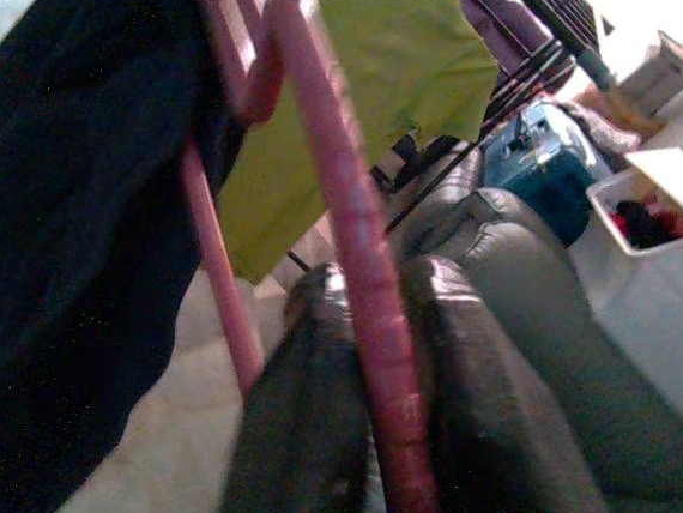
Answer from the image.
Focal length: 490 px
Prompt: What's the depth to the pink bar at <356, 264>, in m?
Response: 0.07 m.

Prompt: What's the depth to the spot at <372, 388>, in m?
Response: 0.06 m.

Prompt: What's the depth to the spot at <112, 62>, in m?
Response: 0.15 m.

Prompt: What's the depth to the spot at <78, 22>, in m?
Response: 0.15 m.

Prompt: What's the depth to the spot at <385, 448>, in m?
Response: 0.06 m.

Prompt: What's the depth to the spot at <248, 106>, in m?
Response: 0.12 m.

